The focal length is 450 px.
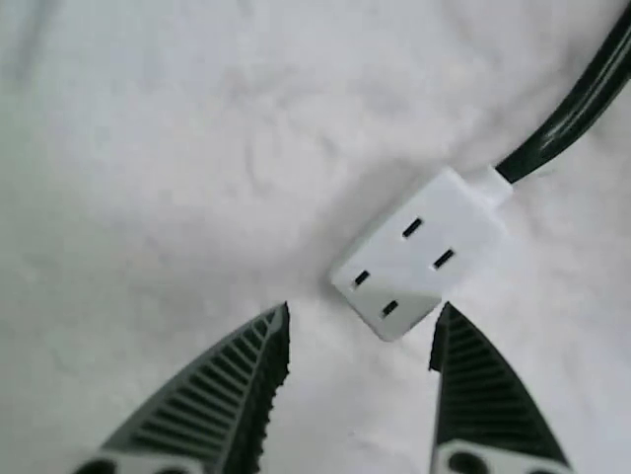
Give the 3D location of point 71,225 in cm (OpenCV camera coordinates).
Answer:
(-6.8, -0.2, 13.1)

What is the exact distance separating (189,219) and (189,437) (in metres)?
0.065

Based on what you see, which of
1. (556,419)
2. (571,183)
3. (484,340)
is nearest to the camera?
(484,340)

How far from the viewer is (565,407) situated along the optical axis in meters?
0.172

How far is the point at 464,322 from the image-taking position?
0.375 ft

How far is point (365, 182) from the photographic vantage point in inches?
4.98

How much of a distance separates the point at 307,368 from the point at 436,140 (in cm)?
8.9

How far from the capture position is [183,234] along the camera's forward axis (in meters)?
0.133

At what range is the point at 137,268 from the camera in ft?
0.452

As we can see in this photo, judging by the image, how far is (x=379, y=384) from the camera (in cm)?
16.4

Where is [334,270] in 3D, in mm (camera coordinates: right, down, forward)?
(9, 12, 140)

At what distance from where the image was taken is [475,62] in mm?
112

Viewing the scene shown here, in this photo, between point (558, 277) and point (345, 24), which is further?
point (558, 277)

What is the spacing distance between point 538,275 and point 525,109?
0.055 m

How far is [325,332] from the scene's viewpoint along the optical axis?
15.2 cm

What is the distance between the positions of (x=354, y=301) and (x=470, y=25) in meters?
0.084

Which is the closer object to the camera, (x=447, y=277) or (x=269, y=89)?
(x=269, y=89)
